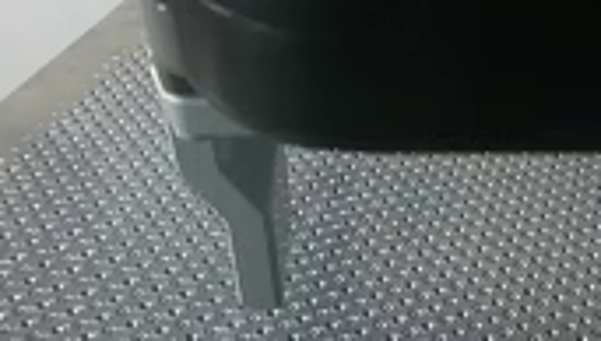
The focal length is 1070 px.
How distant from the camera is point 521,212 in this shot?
0.821 metres

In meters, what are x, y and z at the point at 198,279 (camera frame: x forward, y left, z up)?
(0.731, 0.069, -0.074)

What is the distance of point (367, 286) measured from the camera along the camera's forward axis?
2.394 feet

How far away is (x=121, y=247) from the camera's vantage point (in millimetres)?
758

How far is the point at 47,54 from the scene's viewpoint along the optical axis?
6.168 feet

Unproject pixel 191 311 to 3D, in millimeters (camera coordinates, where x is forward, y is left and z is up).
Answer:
(700, 71, -92)

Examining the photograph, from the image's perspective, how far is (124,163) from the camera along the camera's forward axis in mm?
859

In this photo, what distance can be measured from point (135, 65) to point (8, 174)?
21.0cm

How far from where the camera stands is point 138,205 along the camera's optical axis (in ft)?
2.644

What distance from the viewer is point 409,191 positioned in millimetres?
838

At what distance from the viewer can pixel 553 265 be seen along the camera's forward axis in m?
0.760

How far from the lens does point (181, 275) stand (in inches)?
28.86

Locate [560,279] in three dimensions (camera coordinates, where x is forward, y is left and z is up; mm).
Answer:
(745, -185, -77)
